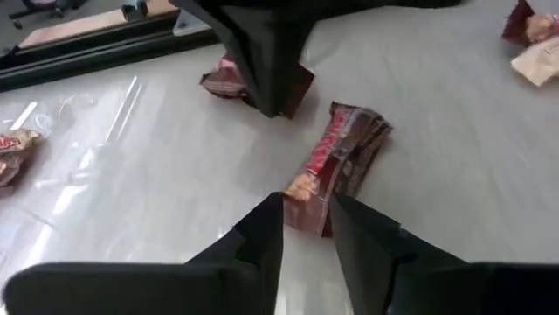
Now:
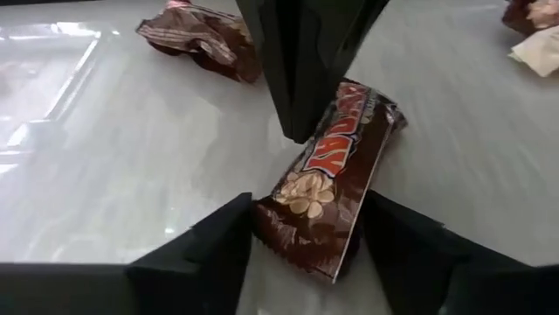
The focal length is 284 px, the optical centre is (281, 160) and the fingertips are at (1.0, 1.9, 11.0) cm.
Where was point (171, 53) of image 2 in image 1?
[226, 98]
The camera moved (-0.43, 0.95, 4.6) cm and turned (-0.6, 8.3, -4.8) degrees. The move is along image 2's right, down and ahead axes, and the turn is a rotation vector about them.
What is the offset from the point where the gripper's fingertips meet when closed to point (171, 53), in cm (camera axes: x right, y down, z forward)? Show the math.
Same point in image 1: (226, 98)
Lens distortion: small
Corrected for the turn = (226, 98) rotated by (0.6, -8.3, 4.8) degrees = (187, 86)
Parallax in y = 86 - 53 = 33 px
Pixels from centre = 86 - 160 = -74 px
Depth = (focal length × move down - pixels from centre × move ahead) / parallax = (284 × 0.95 - (-74) × 4.6) / 33 = (269.8 - (-340.4)) / 33 = 610.2 / 33 = 18.5 cm
Right of the camera = (x - centre x) × depth / focal length = (171 - 281) × 18.5 / 284 = -7.2 cm
Down from the camera = (y - centre y) × depth / focal length = (53 - 160) × 18.5 / 284 = -7.0 cm
From the fingertips = (right, down, depth) - fingertips = (-7.2, -7.0, 18.5) - (1.0, 1.9, 11.0) = (-8.2, -8.9, 7.5) cm
Between the fingers? no
